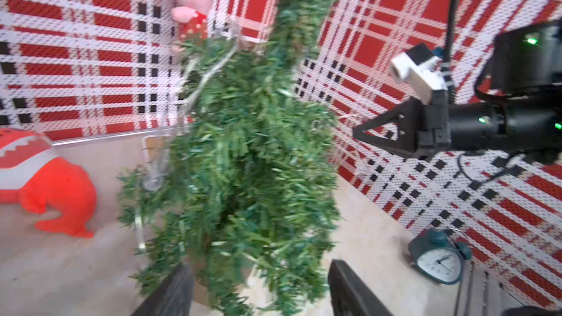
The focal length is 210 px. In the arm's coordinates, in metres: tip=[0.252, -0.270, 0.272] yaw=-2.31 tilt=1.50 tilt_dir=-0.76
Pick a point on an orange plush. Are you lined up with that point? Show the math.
Orange plush: at (7, 167)
Going straight down, the gripper lands: below the picture
Error right in the picture ≈ -0.317 m
Error up in the picture ≈ 0.190 m
Picture right, in the arm's axes = (cos(yaw), sin(yaw)) = (cos(-2.31), sin(-2.31)) = (-0.674, -0.739)
Picture up, in the arm's axes = (-sin(yaw), cos(yaw)) = (0.739, -0.674)
Move = error right * picture right + error up * picture up = -0.317 * (-0.674, -0.739) + 0.190 * (0.739, -0.674) = (0.354, 0.106) m
Goal = tip + move = (0.252, -0.270) + (0.354, 0.106) = (0.606, -0.164) m
Distance to move = sqrt(0.354^2 + 0.106^2) = 0.370 m
Lined up (within 0.02 m)? 0.370 >= 0.02, so no
